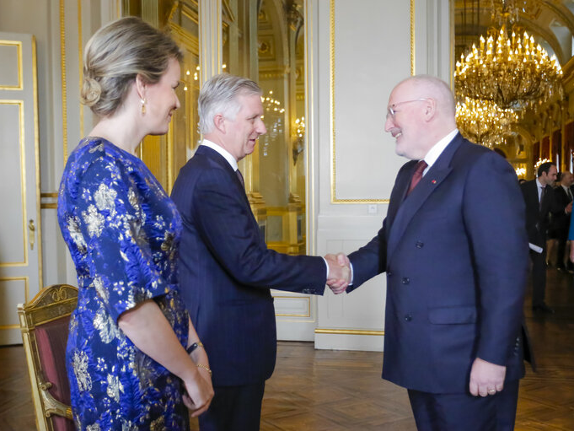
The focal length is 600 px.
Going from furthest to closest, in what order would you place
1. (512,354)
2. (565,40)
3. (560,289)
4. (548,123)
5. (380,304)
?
(548,123) > (565,40) > (560,289) > (380,304) > (512,354)

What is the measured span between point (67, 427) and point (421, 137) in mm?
1348

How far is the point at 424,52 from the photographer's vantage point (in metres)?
5.09

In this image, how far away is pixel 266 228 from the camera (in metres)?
5.68

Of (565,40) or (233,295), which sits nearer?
(233,295)

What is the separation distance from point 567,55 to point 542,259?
13616 mm

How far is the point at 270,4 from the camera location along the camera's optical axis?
5.81m

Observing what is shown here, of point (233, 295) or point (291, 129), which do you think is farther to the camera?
point (291, 129)

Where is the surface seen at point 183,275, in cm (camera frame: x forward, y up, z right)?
(197, -20, -34)

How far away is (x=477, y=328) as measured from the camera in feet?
5.83

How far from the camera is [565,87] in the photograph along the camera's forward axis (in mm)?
18550

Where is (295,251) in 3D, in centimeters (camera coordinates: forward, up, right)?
(571, -35, 8)

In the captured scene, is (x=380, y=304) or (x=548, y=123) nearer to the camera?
(x=380, y=304)

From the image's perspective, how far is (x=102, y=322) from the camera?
137 centimetres

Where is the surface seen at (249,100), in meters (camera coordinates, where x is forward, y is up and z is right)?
(2.00, 0.38, -0.13)

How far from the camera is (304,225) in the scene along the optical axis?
556 centimetres

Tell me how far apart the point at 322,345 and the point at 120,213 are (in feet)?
13.8

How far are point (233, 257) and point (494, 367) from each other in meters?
0.83

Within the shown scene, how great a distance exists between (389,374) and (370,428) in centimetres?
160

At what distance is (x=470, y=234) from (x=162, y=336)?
3.03ft

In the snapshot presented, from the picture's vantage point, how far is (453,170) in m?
1.81

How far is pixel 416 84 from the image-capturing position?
1875 millimetres

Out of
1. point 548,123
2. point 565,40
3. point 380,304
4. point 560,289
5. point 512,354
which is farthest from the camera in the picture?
point 548,123
